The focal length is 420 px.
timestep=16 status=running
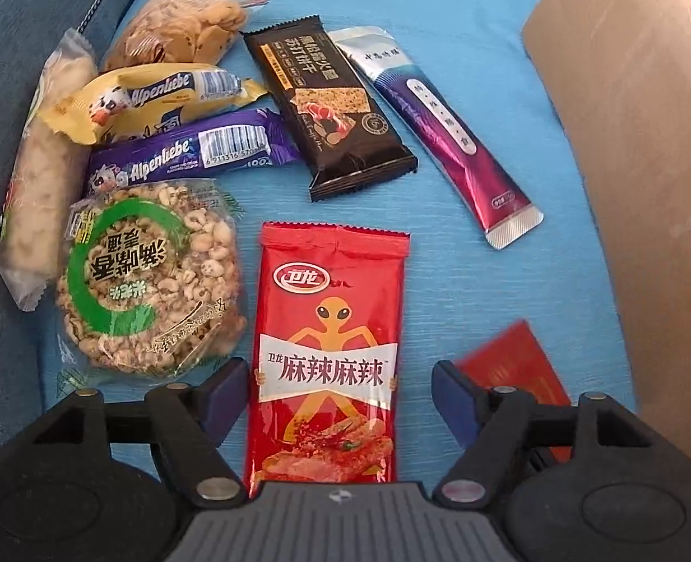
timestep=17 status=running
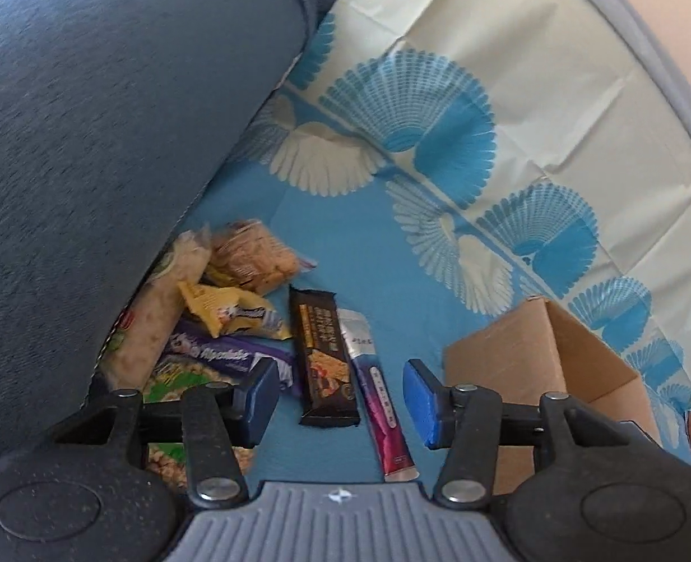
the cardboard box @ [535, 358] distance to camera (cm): 34
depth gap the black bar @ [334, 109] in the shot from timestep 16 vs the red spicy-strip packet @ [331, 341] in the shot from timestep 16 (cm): 3
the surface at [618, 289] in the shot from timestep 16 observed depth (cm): 20
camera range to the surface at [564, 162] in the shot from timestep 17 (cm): 57
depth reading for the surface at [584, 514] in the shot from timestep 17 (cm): 5
